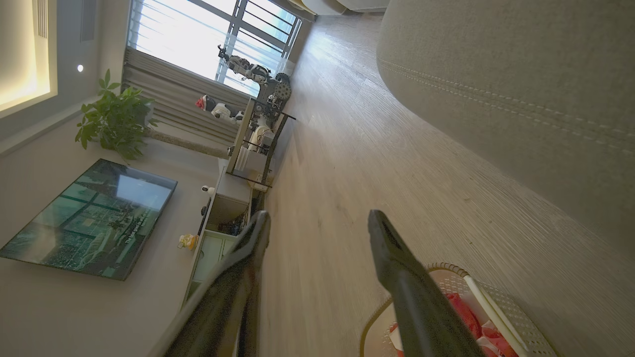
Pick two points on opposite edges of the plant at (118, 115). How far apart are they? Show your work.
Real size ~ 86.9 cm
Endpoints: (103, 148), (132, 87)
Apparent size = sqrt((132 - 103)**2 + (148 - 87)**2) = 68 px
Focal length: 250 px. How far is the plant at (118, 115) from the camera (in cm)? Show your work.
Depth = focal length * real size / apparent size = 250 * 86.9 / 68 = 319.5 cm
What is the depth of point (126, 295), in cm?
180.7
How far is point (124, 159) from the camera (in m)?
3.000
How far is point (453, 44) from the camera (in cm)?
29.2
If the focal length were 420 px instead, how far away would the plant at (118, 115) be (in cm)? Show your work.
Depth = focal length * real size / apparent size = 420 * 86.9 / 68 = 536.7 cm
